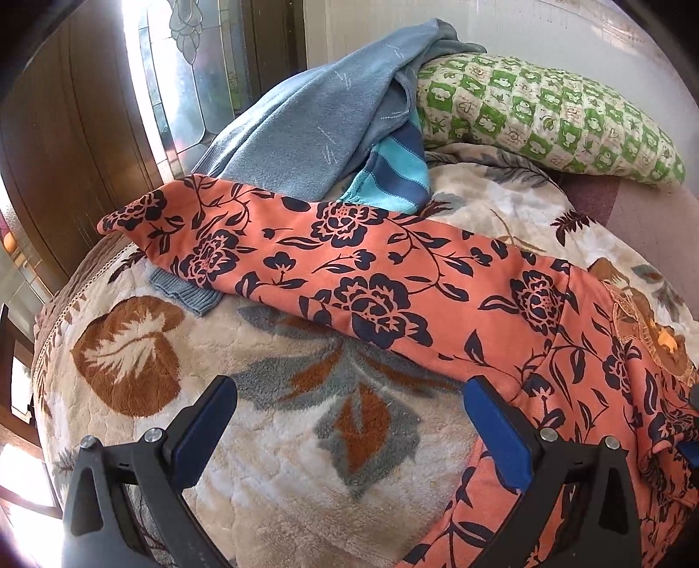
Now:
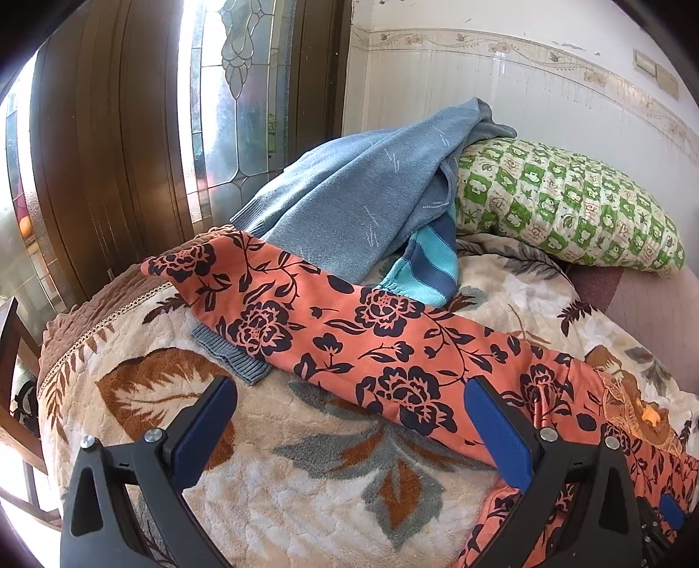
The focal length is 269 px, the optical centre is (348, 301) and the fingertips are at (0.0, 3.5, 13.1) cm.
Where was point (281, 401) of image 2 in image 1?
[228, 327]
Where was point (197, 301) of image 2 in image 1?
[150, 246]
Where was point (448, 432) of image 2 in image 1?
[417, 345]
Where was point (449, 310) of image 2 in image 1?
[420, 216]
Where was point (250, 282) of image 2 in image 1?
[204, 218]
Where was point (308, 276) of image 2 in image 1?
[261, 201]
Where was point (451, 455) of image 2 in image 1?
[427, 377]
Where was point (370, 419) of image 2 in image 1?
[325, 337]
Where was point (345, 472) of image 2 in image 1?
[296, 402]
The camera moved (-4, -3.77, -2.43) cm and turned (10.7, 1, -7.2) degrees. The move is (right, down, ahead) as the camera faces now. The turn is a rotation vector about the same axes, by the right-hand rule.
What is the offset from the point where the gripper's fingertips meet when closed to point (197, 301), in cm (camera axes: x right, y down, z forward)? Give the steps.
Same point in image 1: (150, 246)
Lens distortion: too large to triangulate
Depth ≈ 23.1 cm
Right of the camera ≈ -14.6 cm
Down from the camera ≈ 0.0 cm
Offset = (right, down, depth) - fingertips = (-14.6, 0.0, 23.1) - (0.0, 3.5, 13.1) = (-14.6, -3.5, 10.0) cm
Is that point where the fingertips would close? no
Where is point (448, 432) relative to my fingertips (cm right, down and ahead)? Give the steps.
Same point in image 1: (417, 345)
Lens distortion: too large to triangulate
Depth ≈ 16.5 cm
Right of the camera ≈ 7.0 cm
Down from the camera ≈ 9.3 cm
Offset = (right, down, depth) - fingertips = (7.0, 9.3, 16.5) - (0.0, 3.5, 13.1) = (7.0, 5.8, 3.4) cm
Is that point where the fingertips would close? no
